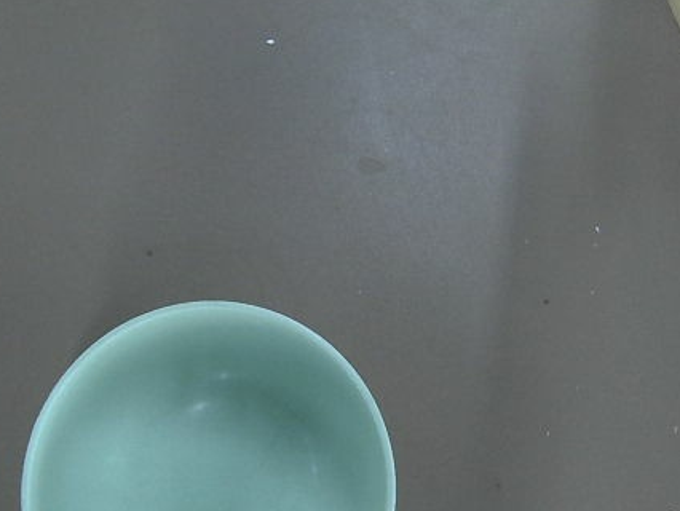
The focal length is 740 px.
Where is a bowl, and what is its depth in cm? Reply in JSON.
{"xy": [209, 486], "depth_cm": 31.6}
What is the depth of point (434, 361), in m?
0.333
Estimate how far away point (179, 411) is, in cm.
31.9
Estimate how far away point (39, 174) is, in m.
0.349
